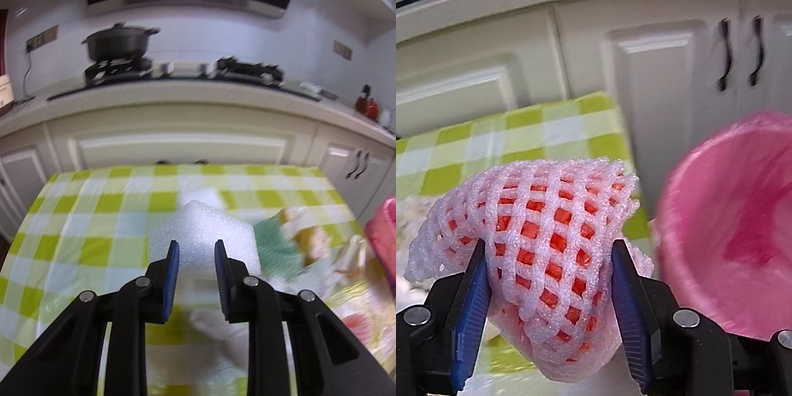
Which is farther away in this picture, the point at [452, 282] or the pink-lined trash bin at [788, 238]? My answer is the pink-lined trash bin at [788, 238].
The point at [581, 228] — depth? It's about 110mm away.
Camera-to-point at [410, 123] range? About 523mm from the camera.
Please estimate how far the point at [648, 117] lies from the pink-lined trash bin at [788, 238]. Roughly 314mm.
